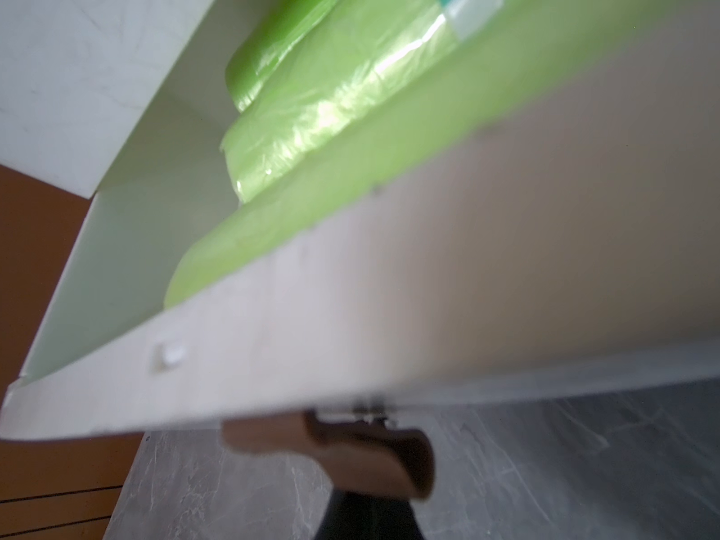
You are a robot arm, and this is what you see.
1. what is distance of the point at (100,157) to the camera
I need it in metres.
0.126 metres
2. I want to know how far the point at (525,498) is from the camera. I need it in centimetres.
12.6 centimetres
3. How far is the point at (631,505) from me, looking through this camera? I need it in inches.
4.2 inches
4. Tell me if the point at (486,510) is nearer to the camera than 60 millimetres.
No
